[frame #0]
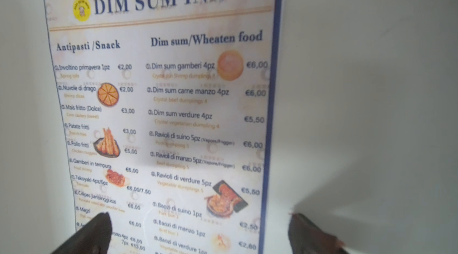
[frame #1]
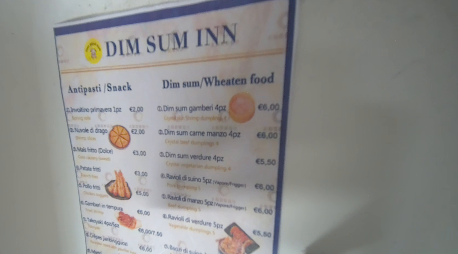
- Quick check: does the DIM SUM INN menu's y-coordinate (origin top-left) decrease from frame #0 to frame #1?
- no
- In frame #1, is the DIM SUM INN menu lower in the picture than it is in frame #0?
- yes
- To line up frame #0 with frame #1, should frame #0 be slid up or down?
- down
